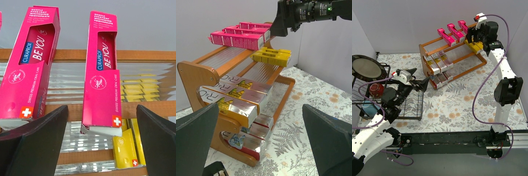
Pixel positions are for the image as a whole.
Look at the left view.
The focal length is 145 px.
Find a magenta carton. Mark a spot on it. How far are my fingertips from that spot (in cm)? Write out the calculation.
Where the fingertips would meet: at (101, 108), depth ≈ 14.9 cm
Magenta carton: at (103, 73), depth ≈ 14.7 cm
Forward = object depth - fingertip depth = 14.7 - 14.9 = -0.2 cm
Right of the fingertips ≈ 0.1 cm
Down from the fingertips ≈ -3.5 cm
Total distance = √(forward² + right² + down²) = √((-0.2)² + 0.1² + (-3.5)²) = 3.5 cm
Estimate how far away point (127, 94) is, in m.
0.291
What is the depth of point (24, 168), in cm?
7.0
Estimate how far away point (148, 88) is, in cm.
29.9
